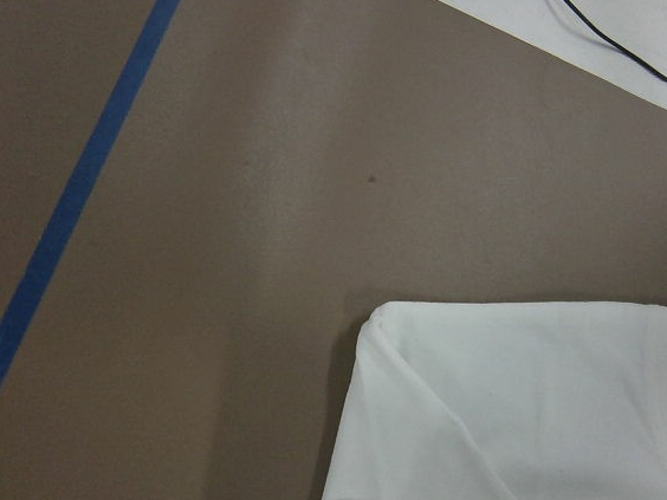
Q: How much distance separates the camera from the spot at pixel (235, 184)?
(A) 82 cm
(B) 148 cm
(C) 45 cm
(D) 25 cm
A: D
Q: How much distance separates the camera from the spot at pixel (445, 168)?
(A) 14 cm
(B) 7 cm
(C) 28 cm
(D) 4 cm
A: C
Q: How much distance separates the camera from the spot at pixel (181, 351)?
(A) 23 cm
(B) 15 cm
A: A
